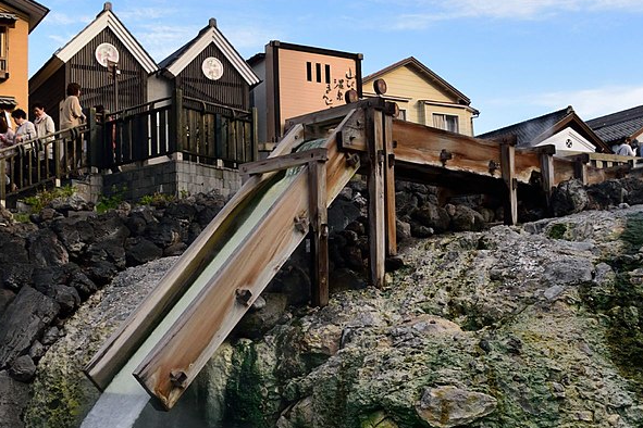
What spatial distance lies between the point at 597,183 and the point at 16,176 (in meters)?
9.53

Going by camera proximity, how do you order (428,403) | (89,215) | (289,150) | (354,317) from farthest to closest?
(89,215), (289,150), (354,317), (428,403)

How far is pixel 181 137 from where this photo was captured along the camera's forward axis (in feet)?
49.3

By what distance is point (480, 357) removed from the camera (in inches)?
335

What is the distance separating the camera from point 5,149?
15363 millimetres

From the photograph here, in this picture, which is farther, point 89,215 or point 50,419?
point 89,215

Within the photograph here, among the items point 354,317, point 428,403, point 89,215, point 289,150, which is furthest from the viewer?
point 89,215

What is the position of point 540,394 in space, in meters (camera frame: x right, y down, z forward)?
(1.95, 1.62, 8.14)

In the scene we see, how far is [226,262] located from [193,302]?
1.78 ft

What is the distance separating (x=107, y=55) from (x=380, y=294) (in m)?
23.1

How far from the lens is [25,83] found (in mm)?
28365

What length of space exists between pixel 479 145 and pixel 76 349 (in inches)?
229

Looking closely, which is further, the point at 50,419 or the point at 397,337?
the point at 50,419

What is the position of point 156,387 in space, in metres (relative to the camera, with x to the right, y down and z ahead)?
(-1.50, 1.58, 8.31)

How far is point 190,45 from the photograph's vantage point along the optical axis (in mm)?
32578

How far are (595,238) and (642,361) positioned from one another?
81.4 inches

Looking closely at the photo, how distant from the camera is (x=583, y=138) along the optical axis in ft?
117

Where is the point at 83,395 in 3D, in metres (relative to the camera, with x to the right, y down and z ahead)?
(-2.87, 2.19, 11.00)

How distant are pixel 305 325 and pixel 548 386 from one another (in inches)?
111

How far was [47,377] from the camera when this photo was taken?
37.0 feet

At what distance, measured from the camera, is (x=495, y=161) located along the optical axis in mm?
12405

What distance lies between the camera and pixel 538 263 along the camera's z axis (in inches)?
387

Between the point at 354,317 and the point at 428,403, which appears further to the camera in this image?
the point at 354,317
